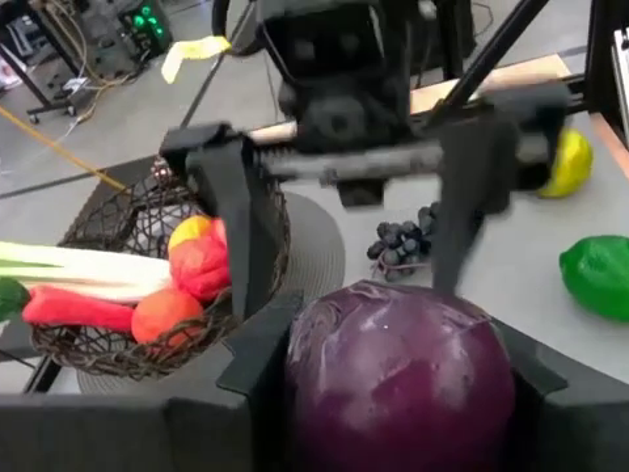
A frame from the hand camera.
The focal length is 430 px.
1. How do the purple eggplant at (x=399, y=374) and the surface at (x=547, y=290) compare, which is closer to the camera?
The purple eggplant at (x=399, y=374)
2. Can you estimate how far the surface at (x=60, y=169) is from the surface at (x=294, y=147)? I need it in centimeters.
377.5 cm
3. which is deeper the surface at (x=294, y=147) or the surface at (x=159, y=114)
The surface at (x=159, y=114)
4. Answer this for the image: the surface at (x=60, y=169) closer to the camera than the surface at (x=174, y=307)?
Nope
